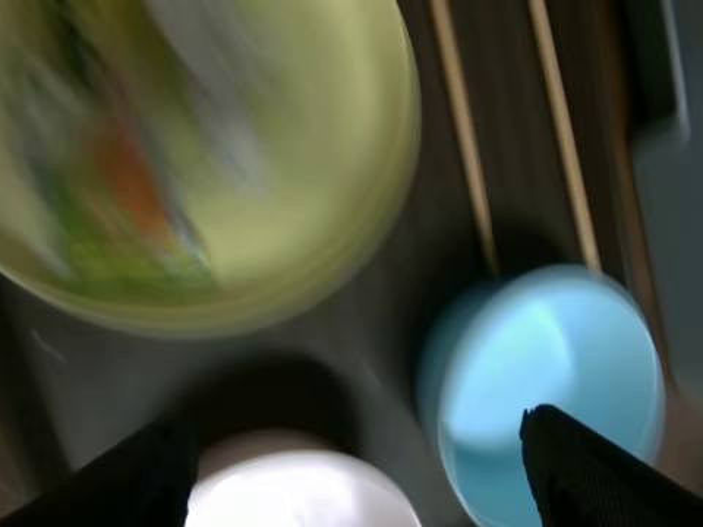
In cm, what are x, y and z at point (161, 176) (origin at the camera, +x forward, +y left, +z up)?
(18.9, 7.5, 3.5)

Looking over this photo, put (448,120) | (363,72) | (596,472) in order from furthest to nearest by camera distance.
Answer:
(448,120), (363,72), (596,472)

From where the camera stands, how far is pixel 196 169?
196 millimetres

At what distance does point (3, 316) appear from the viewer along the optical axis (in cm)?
17.8

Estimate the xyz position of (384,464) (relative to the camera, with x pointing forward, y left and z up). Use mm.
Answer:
(233, -16, -99)

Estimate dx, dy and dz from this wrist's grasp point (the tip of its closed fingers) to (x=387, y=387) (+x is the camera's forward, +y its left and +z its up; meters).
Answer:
(0.135, -0.018, -0.026)

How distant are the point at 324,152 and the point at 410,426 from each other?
139 mm

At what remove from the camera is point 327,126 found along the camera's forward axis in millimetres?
212

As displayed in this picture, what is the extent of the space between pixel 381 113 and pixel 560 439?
17.1cm

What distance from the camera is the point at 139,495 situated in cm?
7.7

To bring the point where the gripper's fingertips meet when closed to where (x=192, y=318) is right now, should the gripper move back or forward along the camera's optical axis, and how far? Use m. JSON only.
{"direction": "forward", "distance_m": 0.102}

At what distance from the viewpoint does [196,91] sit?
19.4cm

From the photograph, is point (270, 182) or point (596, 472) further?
point (270, 182)

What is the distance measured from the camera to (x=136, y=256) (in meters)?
0.18

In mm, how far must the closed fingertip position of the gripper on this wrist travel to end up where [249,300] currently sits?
118

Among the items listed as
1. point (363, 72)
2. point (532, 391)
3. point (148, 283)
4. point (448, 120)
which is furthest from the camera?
point (532, 391)

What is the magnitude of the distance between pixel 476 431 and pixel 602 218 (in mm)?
138

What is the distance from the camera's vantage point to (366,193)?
21.7cm

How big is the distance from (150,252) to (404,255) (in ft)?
0.37

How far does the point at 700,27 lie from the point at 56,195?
0.30m

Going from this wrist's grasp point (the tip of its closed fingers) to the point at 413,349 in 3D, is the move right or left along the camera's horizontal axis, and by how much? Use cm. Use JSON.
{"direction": "right", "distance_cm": 3.1}

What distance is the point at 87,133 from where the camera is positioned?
0.593ft

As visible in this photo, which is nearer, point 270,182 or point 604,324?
point 270,182

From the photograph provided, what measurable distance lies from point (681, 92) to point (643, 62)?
29 mm

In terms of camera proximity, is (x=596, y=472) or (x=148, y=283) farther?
(x=148, y=283)

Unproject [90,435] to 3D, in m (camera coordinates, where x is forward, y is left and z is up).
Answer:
(0.190, 0.105, -0.069)

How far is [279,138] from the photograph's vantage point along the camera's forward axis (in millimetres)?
206
